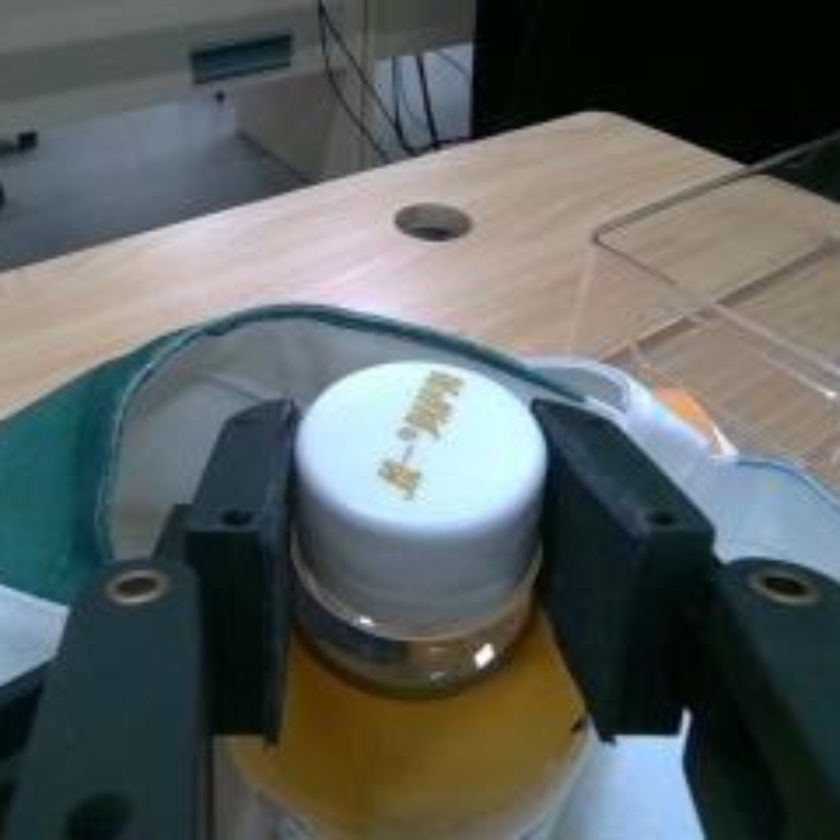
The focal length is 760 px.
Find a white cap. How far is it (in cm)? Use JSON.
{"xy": [421, 460], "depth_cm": 8.5}
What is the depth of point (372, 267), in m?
0.44
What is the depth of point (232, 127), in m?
2.16
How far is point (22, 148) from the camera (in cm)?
200.6
